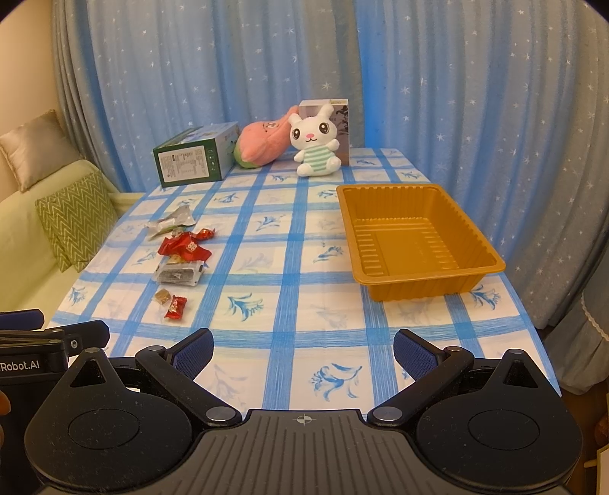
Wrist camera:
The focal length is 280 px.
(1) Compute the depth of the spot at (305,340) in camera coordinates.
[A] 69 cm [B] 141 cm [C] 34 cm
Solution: C
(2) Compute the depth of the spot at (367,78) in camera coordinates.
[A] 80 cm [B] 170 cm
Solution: A
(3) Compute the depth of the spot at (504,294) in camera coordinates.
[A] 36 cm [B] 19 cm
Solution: A
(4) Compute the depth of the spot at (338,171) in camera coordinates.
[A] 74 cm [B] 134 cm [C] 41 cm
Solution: A
